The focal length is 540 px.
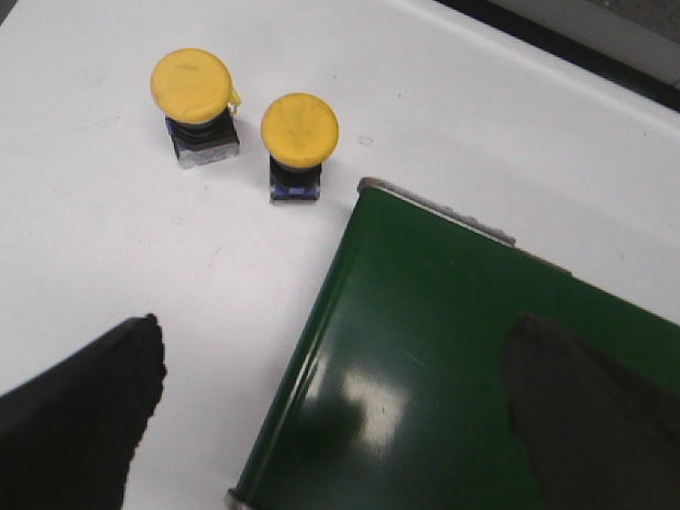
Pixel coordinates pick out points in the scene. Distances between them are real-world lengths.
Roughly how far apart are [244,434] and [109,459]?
8.60 inches

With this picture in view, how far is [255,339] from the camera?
31.0 cm

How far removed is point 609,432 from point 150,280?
272mm

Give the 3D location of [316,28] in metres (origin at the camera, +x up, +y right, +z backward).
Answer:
(0.153, -0.016, -0.358)

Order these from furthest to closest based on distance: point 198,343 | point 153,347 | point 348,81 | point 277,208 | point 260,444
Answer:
1. point 348,81
2. point 277,208
3. point 198,343
4. point 260,444
5. point 153,347

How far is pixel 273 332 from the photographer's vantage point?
1.025ft

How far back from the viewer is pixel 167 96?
0.254 meters

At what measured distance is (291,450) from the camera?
23.7 centimetres

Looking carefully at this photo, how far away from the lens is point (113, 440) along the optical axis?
0.094m

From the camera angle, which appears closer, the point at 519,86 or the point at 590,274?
the point at 590,274

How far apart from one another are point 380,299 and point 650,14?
0.241 m

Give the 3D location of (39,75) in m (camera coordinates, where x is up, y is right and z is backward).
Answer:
(0.109, -0.182, -0.323)

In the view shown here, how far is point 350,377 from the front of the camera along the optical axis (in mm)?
247

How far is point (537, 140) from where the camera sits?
0.364m

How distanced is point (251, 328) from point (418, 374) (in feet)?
0.348

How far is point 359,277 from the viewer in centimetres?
25.6

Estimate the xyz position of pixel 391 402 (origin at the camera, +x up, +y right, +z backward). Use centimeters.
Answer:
(-6.7, 2.3, -24.8)

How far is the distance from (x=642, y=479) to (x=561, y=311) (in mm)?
207

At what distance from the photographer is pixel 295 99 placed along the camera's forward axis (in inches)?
10.37

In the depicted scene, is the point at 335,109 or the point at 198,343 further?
the point at 335,109

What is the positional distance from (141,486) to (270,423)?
9.7cm

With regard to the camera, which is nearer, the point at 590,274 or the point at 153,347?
the point at 153,347

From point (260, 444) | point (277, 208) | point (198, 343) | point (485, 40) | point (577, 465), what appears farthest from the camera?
point (485, 40)
